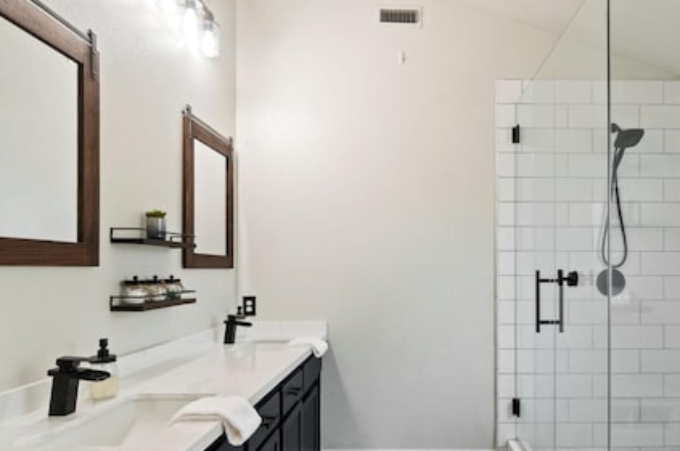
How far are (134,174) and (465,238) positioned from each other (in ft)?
6.50

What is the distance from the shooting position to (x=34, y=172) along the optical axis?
169 cm

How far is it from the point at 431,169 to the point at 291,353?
154cm

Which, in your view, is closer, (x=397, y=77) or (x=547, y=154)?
(x=547, y=154)

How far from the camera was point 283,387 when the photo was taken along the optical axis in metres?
2.28

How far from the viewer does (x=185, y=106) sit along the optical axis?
9.24ft

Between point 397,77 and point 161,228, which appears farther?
point 397,77

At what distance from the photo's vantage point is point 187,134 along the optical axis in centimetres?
280

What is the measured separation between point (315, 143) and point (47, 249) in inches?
81.7

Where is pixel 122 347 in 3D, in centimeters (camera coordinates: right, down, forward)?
(-80, 46, 214)

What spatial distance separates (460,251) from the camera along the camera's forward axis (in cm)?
344

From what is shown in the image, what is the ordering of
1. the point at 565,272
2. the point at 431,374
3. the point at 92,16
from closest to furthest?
the point at 92,16, the point at 565,272, the point at 431,374

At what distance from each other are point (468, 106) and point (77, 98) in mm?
2309

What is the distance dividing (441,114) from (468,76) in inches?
11.8

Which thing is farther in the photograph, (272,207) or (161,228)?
(272,207)

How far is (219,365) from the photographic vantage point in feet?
7.62

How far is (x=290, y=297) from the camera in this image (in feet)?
11.6

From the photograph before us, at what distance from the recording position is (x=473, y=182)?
136 inches

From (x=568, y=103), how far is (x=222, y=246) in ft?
6.60

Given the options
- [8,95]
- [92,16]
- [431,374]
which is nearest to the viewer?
[8,95]

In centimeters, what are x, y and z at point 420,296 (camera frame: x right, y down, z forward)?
(51, 45, 345)

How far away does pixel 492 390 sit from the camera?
335cm

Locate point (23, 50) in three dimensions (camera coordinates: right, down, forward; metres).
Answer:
(-0.85, -0.47, 1.67)
